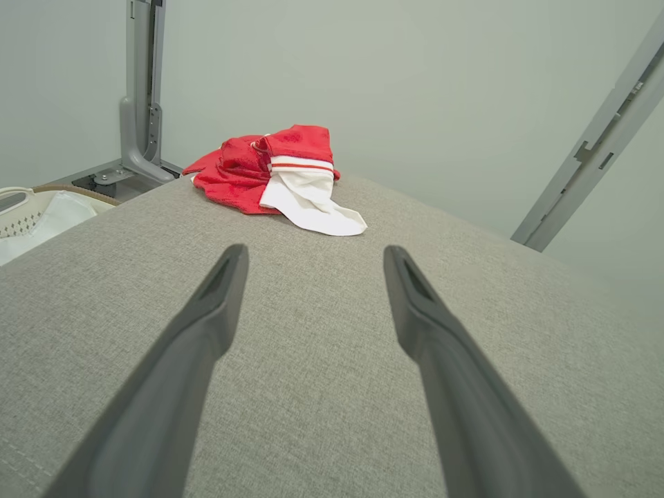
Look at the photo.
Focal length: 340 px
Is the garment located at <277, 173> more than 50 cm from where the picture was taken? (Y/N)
N
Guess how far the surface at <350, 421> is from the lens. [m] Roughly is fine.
0.21 m
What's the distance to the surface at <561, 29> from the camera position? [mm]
593 mm
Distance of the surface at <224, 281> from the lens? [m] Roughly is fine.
0.09 m
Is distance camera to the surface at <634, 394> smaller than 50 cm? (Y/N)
Y
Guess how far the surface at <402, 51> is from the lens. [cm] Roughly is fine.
67 cm
